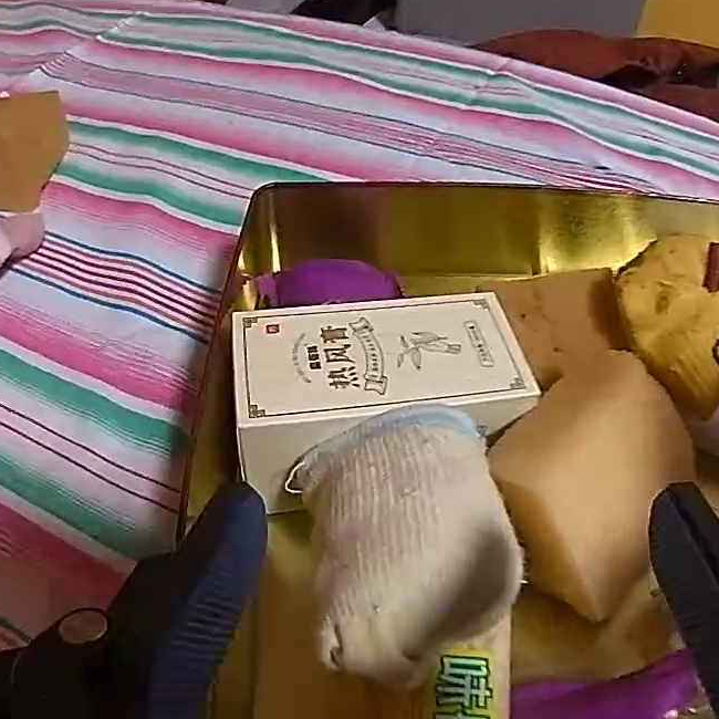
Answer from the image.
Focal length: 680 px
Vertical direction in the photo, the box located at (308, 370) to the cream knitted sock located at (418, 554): down.
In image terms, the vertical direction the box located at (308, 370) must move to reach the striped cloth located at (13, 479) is down.
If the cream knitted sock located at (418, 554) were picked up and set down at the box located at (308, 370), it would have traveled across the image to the left.
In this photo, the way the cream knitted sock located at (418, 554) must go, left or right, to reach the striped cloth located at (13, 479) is left.
